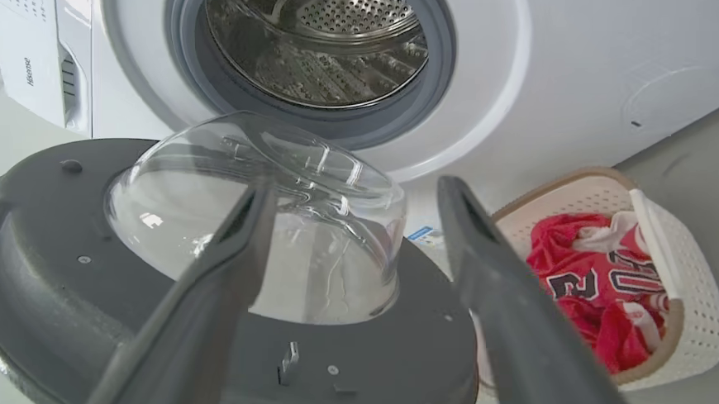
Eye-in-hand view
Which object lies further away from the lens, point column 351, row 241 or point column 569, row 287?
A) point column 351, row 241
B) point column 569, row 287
B)
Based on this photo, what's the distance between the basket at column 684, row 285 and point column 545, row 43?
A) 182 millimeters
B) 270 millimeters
B)
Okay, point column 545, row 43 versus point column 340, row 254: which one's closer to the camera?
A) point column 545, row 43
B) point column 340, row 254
B)
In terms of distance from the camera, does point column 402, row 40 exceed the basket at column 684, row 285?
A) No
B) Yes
B)
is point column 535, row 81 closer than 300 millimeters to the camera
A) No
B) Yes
A)
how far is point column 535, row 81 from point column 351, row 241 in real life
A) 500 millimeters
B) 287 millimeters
B)
